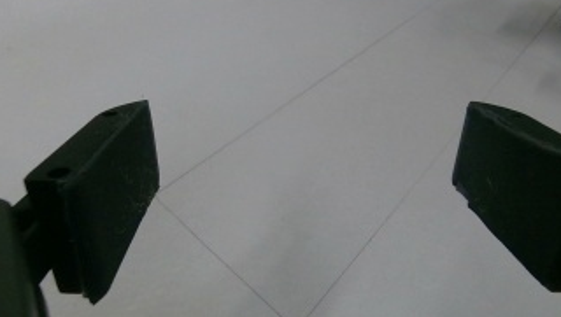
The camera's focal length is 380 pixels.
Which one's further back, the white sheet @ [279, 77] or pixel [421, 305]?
That's the white sheet @ [279, 77].
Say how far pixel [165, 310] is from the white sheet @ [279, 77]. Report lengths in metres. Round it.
Around 0.17 meters, point to point.
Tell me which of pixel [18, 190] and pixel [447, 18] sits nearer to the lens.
Pixel [18, 190] is closer.
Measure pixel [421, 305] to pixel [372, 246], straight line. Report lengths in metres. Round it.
It's about 0.03 meters.
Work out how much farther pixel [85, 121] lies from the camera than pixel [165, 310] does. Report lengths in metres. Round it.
It's 0.06 meters deeper.
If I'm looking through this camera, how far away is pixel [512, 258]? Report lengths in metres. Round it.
Roughly 0.19 meters.
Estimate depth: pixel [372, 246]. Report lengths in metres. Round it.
0.18 meters or so.
